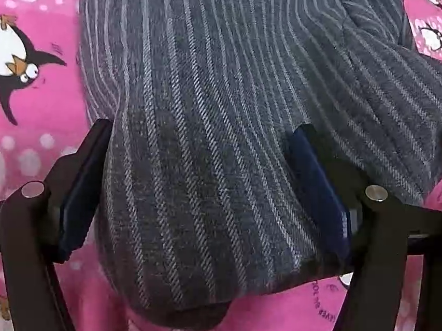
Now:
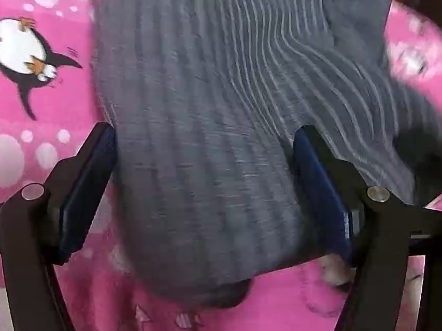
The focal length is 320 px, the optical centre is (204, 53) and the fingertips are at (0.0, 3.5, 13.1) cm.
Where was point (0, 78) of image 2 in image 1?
out of view
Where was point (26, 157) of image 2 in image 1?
[8, 165]
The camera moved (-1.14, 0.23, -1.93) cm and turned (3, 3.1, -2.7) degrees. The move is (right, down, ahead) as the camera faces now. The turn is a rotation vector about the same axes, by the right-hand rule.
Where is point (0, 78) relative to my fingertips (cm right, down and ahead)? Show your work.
Match in image 1: out of view, so can't triangulate
Estimated depth ~ 14.0 cm
Right of the camera ~ -10.6 cm
Down from the camera ~ 1.3 cm
From the fingertips = (right, down, depth) - fingertips = (-10.6, 1.3, 14.0) - (0.0, 3.5, 13.1) = (-10.6, -2.2, 0.9) cm
Between the fingers? no
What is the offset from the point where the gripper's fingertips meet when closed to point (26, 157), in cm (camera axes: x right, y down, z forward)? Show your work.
Match in image 1: (8, 165)
Lens distortion: too large to triangulate
Estimated depth ~ 12.7 cm
Right of the camera ~ -8.3 cm
Down from the camera ~ 4.8 cm
From the fingertips = (right, down, depth) - fingertips = (-8.3, 4.8, 12.7) - (0.0, 3.5, 13.1) = (-8.3, 1.3, -0.4) cm
Between the fingers? no
